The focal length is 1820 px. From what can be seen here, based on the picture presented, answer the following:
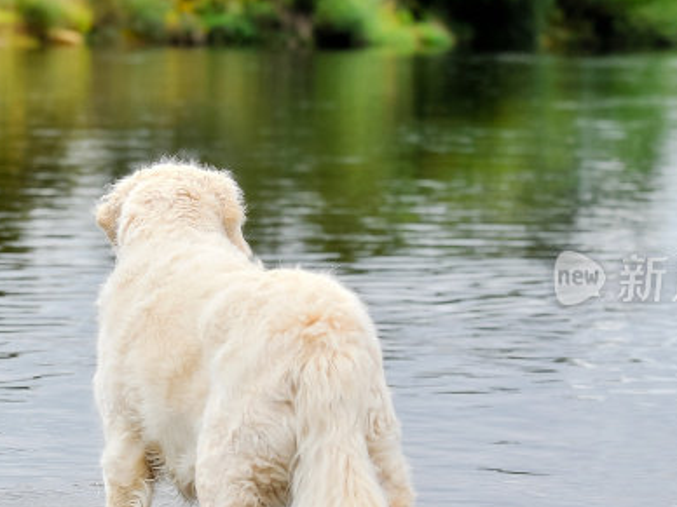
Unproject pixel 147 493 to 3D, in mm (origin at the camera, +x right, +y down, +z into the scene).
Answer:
(-787, 994, 7488)

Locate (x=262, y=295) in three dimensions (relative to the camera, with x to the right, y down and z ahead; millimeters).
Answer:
(-278, 153, 6677)

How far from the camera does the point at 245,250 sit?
793cm

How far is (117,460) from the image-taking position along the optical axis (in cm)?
735

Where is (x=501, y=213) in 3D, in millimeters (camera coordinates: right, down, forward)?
(1714, -422, 19327)

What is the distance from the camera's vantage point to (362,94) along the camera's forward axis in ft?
136

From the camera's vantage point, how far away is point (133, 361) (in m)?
7.24

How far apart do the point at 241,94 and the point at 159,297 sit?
105 ft

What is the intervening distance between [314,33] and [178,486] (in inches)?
2894

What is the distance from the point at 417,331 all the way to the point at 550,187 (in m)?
10.2

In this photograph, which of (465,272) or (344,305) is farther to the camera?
(465,272)

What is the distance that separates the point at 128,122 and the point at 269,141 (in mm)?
3683

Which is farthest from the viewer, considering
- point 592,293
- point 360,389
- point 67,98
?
point 67,98

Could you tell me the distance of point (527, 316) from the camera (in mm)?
13037

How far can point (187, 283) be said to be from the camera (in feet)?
23.9

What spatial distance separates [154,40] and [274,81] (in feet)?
83.3

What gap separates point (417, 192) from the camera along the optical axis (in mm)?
21041

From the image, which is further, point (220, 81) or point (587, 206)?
point (220, 81)

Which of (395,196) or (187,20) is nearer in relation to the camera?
(395,196)

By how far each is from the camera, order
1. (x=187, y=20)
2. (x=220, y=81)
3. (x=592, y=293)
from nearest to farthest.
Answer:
1. (x=592, y=293)
2. (x=220, y=81)
3. (x=187, y=20)

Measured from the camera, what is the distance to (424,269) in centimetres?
1507

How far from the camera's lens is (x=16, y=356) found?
11131 millimetres

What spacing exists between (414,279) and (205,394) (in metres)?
7.74
